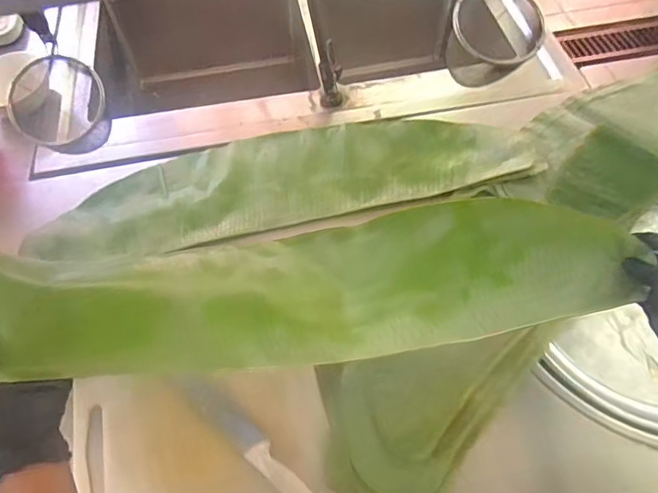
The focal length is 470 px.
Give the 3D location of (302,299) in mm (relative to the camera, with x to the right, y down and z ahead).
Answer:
(-33, 65, 576)

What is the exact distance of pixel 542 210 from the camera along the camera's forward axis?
59.3cm

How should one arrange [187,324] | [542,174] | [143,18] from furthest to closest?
[143,18] → [542,174] → [187,324]

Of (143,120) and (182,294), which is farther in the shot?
(143,120)

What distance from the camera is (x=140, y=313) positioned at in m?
0.501

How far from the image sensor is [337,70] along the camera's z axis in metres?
0.963

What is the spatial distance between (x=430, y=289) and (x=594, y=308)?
18.3cm

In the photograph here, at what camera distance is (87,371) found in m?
0.477

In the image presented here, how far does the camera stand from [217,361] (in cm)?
50.5

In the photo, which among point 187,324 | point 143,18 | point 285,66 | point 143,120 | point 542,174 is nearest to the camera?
point 187,324

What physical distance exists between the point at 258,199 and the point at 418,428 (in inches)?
17.64

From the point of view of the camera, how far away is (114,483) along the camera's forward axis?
610 millimetres

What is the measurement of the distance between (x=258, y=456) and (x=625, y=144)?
2.563 feet

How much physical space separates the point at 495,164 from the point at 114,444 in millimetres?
747

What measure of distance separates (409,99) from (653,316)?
0.591 m

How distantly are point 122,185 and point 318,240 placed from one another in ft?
1.568

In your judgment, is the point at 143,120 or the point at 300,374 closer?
the point at 300,374

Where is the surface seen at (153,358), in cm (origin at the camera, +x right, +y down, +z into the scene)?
(-18.7, 12.0, 49.5)

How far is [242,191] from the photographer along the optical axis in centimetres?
83.7

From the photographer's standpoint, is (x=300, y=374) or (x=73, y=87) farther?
(x=73, y=87)

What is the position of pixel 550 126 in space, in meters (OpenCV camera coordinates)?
(0.408, -0.222, 0.905)

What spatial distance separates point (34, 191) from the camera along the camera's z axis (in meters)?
0.917

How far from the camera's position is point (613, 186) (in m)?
0.859
